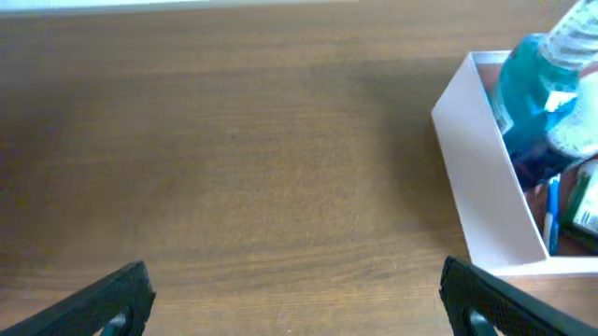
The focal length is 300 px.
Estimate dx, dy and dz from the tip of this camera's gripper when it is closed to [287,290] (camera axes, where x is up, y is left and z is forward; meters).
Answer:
(-0.079, 0.011, 0.184)

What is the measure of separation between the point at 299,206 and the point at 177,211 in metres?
0.13

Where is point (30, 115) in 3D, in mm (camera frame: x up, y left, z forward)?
(67, 338, 375)

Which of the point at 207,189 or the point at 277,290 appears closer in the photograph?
the point at 277,290

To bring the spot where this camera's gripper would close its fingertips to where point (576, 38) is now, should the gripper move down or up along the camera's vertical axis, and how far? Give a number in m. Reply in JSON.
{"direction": "up", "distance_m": 0.116}

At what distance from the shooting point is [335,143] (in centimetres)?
35.0

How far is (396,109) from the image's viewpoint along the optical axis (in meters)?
0.37

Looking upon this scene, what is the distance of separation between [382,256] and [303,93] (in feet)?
0.71

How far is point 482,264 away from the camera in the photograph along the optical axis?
274mm

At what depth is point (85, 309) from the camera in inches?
2.62

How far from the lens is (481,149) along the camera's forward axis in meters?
0.27

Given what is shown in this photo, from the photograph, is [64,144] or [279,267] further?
[64,144]

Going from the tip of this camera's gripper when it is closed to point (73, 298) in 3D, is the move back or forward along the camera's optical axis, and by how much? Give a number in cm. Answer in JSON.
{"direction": "back", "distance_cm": 2.6}

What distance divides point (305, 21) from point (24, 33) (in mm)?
415

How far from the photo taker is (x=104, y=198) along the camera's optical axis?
1.062 feet

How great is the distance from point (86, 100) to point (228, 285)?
303 millimetres

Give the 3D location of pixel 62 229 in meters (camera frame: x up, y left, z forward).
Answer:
(-0.062, 0.245, 0.309)

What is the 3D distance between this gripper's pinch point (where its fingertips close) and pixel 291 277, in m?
0.20

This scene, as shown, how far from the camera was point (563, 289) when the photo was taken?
10.86 inches

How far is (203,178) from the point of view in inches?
13.08

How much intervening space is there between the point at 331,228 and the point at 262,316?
104 mm

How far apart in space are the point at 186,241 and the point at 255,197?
81mm

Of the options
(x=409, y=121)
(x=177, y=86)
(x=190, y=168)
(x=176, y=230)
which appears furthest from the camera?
(x=177, y=86)

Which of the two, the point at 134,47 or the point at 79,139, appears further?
the point at 134,47

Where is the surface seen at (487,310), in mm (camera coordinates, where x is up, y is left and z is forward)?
(-35, -46, 74)

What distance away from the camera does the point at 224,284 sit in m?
0.28

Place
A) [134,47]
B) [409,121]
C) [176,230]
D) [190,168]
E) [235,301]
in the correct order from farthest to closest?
[134,47] → [409,121] → [190,168] → [176,230] → [235,301]
